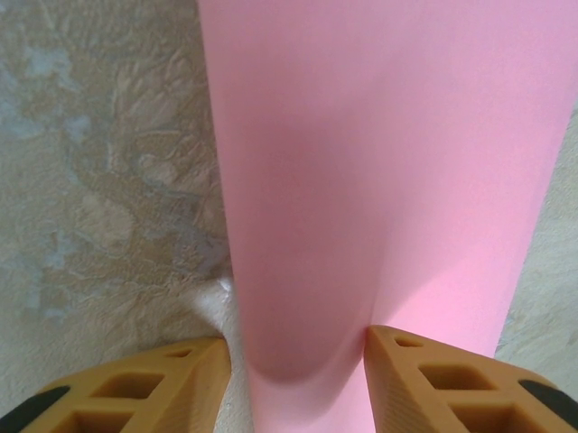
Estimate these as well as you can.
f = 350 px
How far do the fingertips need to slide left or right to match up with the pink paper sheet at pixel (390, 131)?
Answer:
0.019 meters right.
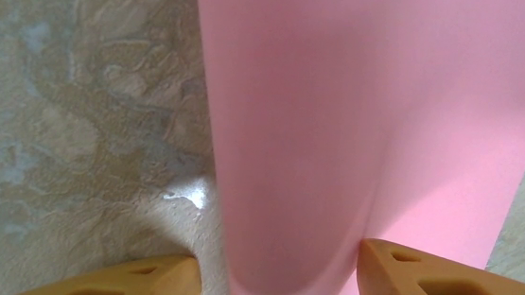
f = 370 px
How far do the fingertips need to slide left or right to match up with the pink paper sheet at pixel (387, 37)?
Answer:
0.020 meters right.
